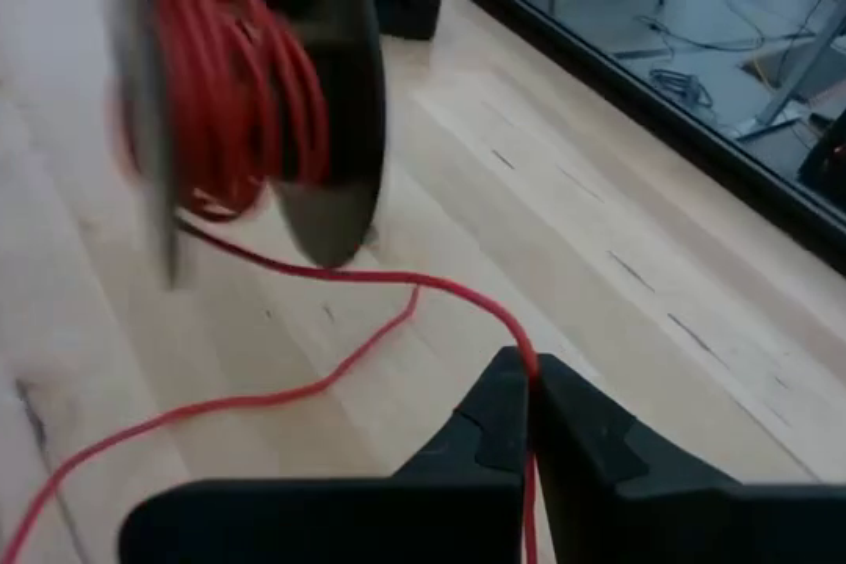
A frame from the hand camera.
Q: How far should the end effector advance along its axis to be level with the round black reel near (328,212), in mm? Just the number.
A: 9
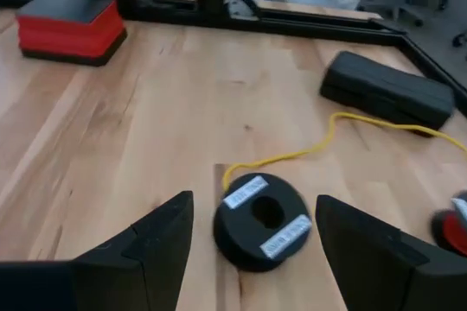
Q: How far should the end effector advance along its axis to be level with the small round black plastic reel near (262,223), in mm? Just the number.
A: 82
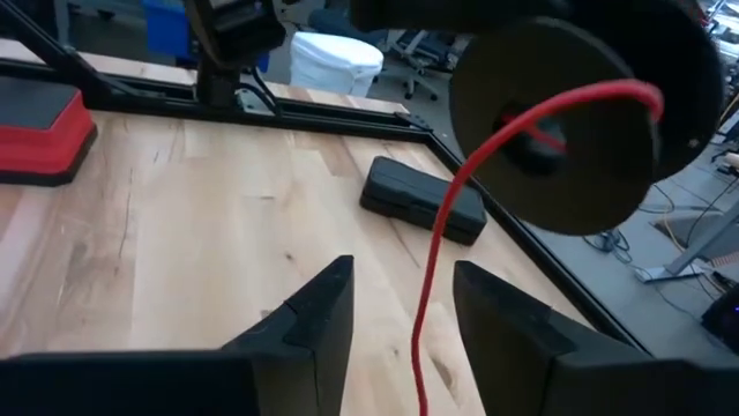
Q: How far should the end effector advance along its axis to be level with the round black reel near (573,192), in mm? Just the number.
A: 8
